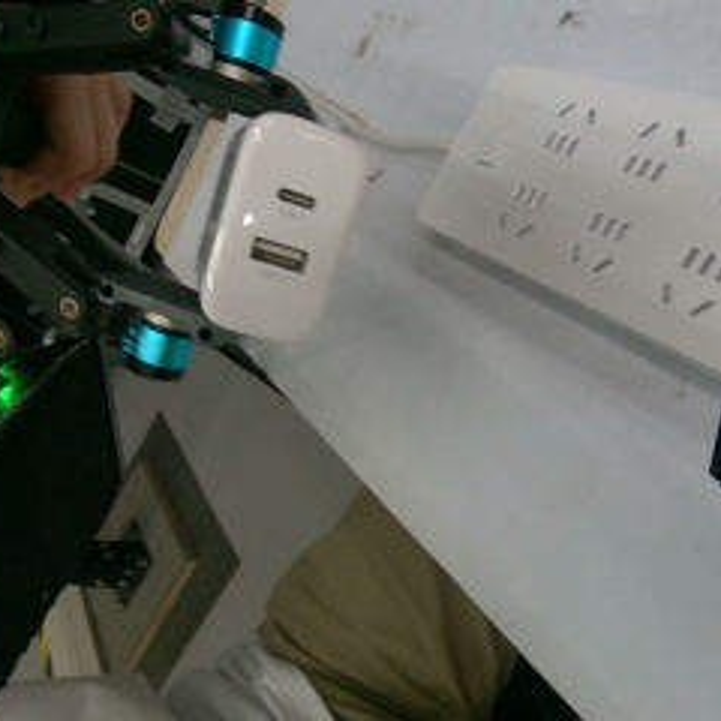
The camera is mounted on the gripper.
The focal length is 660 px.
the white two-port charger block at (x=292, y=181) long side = 1.8 inches.
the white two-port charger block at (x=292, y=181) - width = 1.2 inches.
